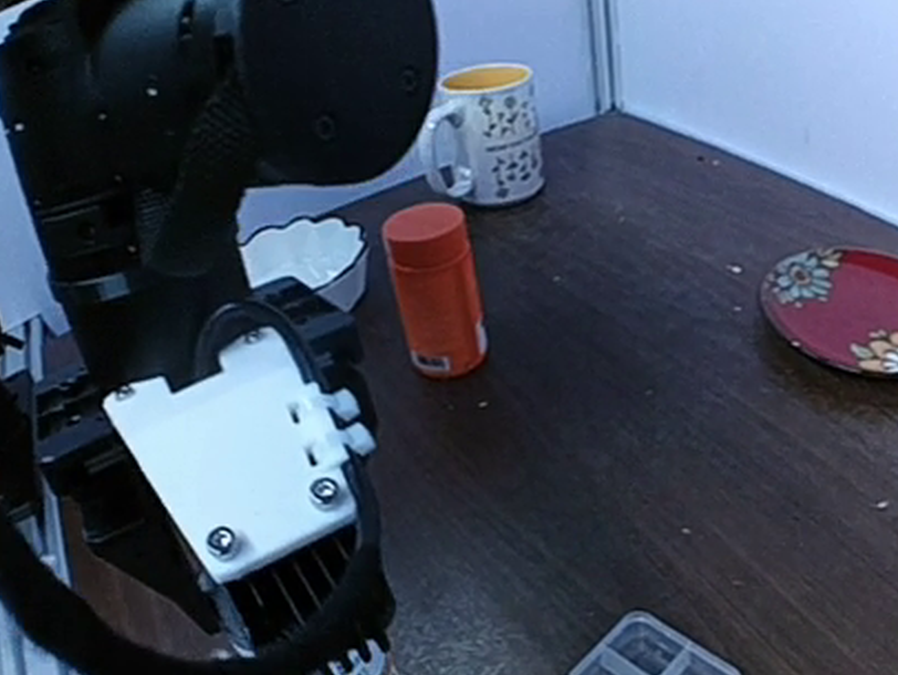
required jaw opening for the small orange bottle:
5.0 centimeters.
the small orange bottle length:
11.4 centimeters.
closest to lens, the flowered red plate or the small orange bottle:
The small orange bottle.
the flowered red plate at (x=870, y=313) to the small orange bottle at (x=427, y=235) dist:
31.4 centimeters.
